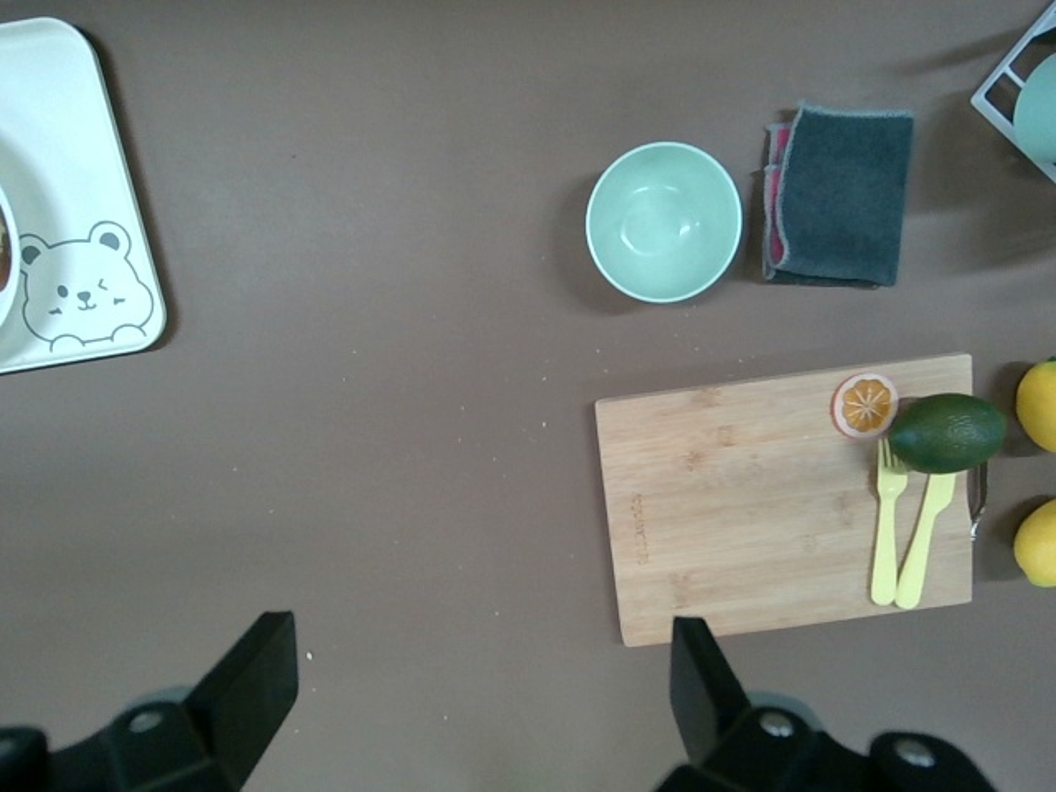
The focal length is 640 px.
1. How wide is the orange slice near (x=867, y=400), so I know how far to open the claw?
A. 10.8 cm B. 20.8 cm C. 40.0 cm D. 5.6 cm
D
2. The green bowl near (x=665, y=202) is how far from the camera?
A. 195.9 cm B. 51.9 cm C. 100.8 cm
B
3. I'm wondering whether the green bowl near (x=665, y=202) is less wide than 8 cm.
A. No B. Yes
A
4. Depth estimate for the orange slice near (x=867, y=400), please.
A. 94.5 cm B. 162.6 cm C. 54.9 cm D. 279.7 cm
C
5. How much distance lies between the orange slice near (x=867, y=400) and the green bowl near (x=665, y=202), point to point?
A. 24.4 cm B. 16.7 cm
A
